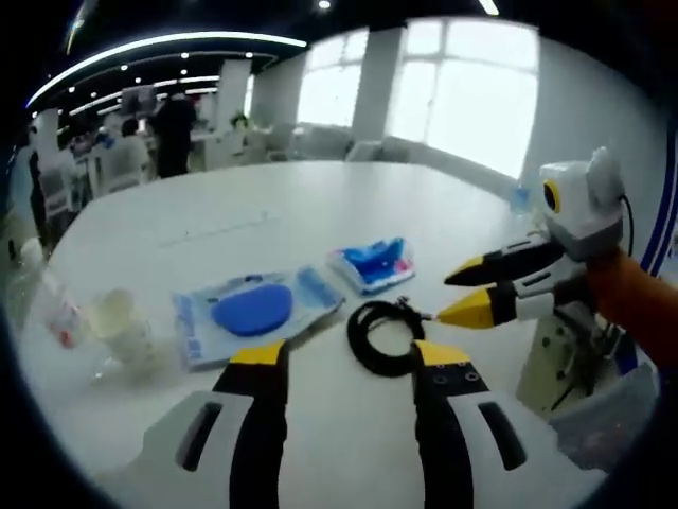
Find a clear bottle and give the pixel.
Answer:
[58,313]

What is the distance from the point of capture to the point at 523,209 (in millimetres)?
1060

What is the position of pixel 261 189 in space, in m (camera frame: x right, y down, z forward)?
(-0.280, -0.191, 0.672)

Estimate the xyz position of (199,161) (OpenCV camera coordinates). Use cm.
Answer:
(-200.7, -117.5, 240.4)

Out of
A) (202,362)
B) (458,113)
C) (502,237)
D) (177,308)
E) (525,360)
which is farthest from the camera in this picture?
(458,113)

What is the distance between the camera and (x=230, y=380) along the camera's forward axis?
0.07m

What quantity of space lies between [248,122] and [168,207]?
2993mm

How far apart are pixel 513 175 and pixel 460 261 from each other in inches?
74.35

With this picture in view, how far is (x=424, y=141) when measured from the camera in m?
2.29

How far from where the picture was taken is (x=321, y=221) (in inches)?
20.91

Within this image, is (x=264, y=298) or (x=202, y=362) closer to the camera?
(x=202, y=362)

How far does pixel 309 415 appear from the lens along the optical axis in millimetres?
173

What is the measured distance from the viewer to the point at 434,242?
532mm

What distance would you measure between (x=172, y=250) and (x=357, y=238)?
1.281 ft

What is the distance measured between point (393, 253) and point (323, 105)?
3.92 m

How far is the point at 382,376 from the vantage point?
0.22 metres

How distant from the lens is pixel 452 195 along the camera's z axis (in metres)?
1.03

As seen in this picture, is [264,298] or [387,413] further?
[264,298]
